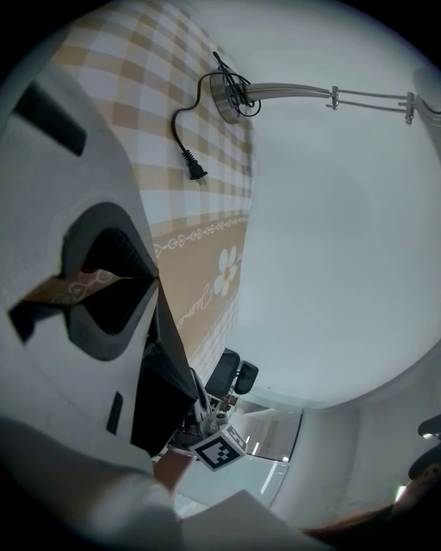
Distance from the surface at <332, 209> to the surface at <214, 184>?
39.6 cm
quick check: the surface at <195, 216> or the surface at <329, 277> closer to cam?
the surface at <195, 216>
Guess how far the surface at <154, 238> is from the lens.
15.5 cm
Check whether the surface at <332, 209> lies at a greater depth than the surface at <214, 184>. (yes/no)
yes
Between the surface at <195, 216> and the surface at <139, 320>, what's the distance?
19.7 cm
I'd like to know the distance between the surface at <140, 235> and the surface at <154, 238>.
9.1 cm
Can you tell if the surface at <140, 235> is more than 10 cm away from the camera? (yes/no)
no
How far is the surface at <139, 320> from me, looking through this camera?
7.3 cm
